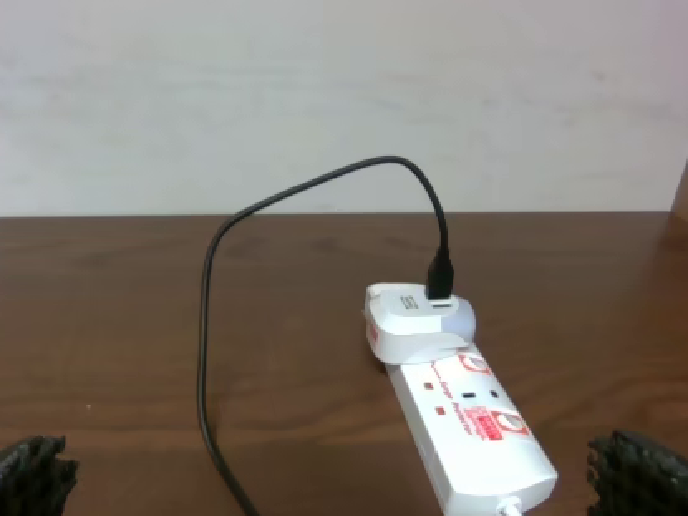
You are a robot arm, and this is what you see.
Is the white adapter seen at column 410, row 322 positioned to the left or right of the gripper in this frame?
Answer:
right
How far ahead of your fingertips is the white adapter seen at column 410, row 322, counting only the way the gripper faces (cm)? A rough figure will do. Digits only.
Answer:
23
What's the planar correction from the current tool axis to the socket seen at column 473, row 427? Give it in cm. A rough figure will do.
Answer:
9 to the right / 12 down
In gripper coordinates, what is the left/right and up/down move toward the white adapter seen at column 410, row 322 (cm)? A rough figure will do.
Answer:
6 to the right / 9 down
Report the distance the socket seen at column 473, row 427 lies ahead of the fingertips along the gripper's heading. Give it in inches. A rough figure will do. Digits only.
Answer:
7
